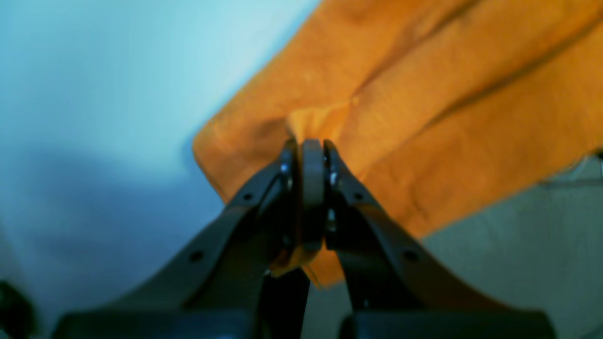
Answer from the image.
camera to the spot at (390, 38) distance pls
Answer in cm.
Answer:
14.6
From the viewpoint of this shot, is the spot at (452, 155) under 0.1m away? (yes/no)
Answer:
No.
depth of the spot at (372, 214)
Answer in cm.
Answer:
7.6
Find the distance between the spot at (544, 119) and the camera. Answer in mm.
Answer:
153
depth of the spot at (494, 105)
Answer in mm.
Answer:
149
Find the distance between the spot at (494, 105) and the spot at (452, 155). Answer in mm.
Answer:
37
